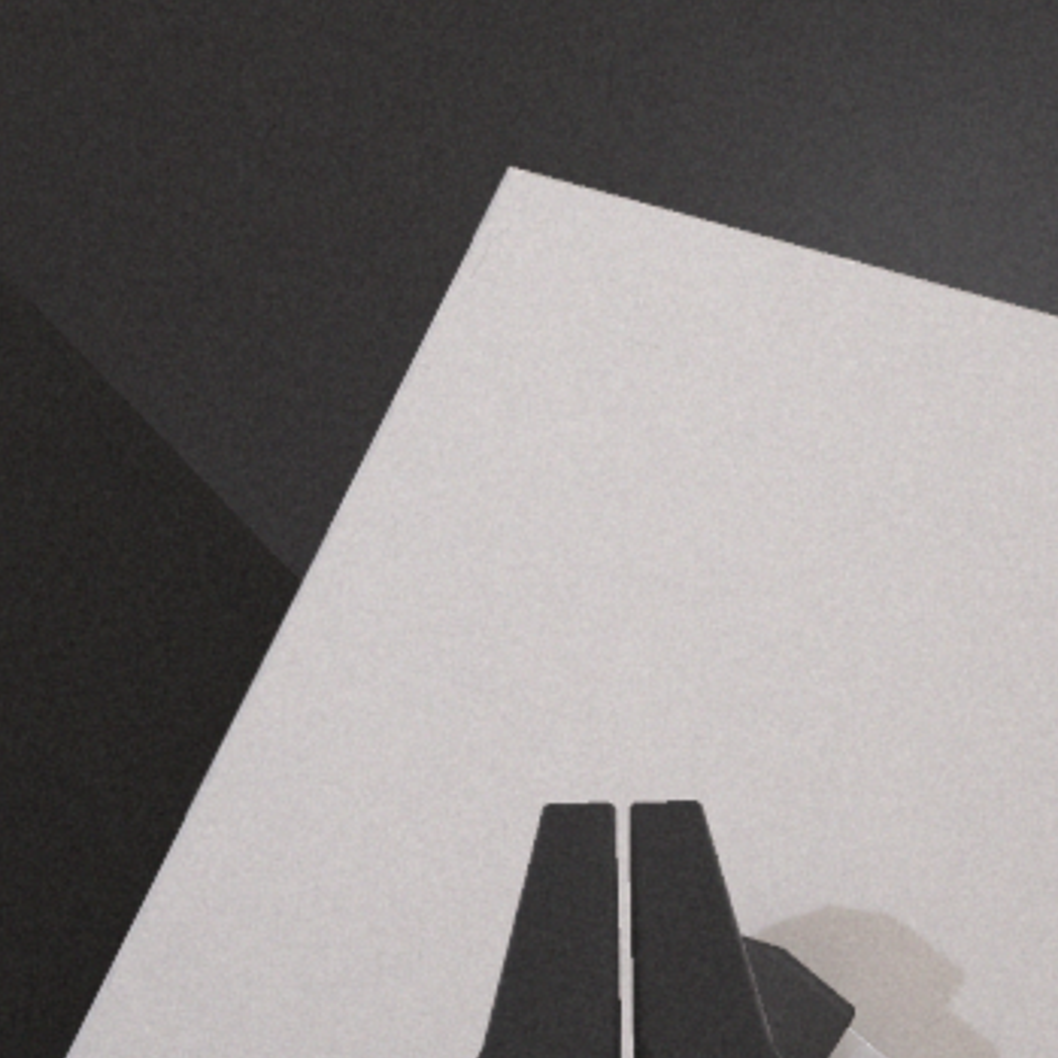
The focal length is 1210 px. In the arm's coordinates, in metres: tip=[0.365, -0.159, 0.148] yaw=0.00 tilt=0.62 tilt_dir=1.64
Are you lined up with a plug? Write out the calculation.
Plug: pixel (826, 1044)
Spot straight below the gripper: (657, 961)
Error right in the image ≈ 0.023 m
Error up in the image ≈ -0.011 m
Image right, in the arm's axes = (cos(yaw), sin(yaw)) = (cos(0.00), sin(0.00)) = (1.000, 0.000)
Image up, in the arm's axes = (-sin(yaw), cos(yaw)) = (0.000, 1.000)
Move = error right × image right + error up × image up = 0.023 × (1.000, 0.000) + (-0.011) × (0.000, 1.000) = (0.023, -0.011) m
Goal = tip + move = (0.365, -0.159) + (0.023, -0.011) = (0.388, -0.170) m
Distance to move = √(0.023² + (-0.011)²) = 0.025 m
Lined up (within 0.02 m)? 0.025 ≥ 0.02, so no
